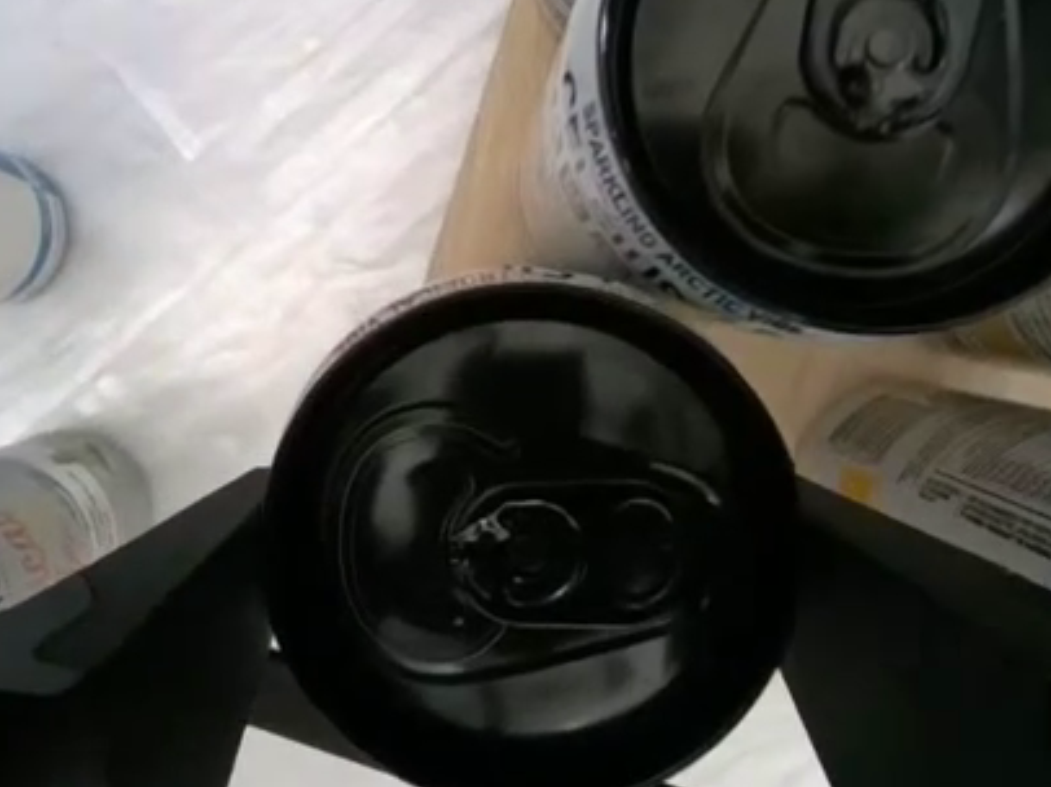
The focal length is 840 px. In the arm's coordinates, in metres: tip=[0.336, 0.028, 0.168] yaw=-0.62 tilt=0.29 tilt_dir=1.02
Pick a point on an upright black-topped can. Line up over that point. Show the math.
Upright black-topped can: at (529, 526)
Where the gripper would land: (507, 500)
Gap right in the image ≈ 0.002 m
Gap up in the image ≈ 0.001 m
Image right, in the arm's axes = (cos(yaw), sin(yaw)) = (cos(-0.62), sin(-0.62)) = (0.814, -0.581)
Image up, in the arm's axes = (-sin(yaw), cos(yaw)) = (0.581, 0.814)
Move = gap right × image right + gap up × image up = 0.002 × (0.814, -0.581) + 0.001 × (0.581, 0.814) = (0.002, 0.000) m
Goal = tip + move = (0.336, 0.028) + (0.002, 0.000) = (0.338, 0.028) m
Distance to move = √(0.002² + 0.000²) = 0.002 m
Lined up to begin with (within 0.02 m)? 0.002 < 0.02, so yes
